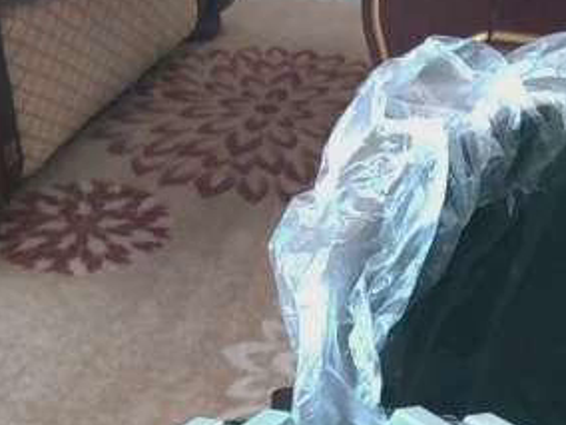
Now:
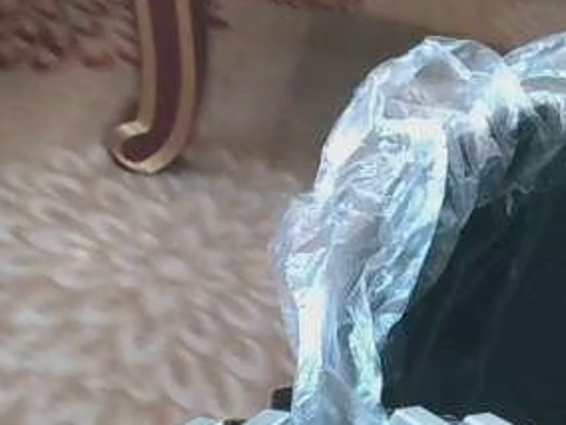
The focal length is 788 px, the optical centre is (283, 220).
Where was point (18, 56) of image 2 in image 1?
[263, 187]
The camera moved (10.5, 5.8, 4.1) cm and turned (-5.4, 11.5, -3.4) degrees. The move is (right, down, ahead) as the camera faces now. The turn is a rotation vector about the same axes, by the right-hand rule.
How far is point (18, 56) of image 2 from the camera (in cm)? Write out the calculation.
Same point in image 1: (263, 187)
Lens distortion: small
Corrected for the turn = (263, 187) rotated by (5.4, -11.5, 3.4) degrees = (105, 104)
Disparity in x = 105 - 18 = 87 px
Pixels from centre = 105 - 283 = -178 px
Depth = (focal length * move right - pixels from centre * move ahead) / disparity = (788 * 10.5 - (-178) * 4.1) / 87 = (8274 - (-729.8)) / 87 = 9003.8 / 87 = 103.5 cm
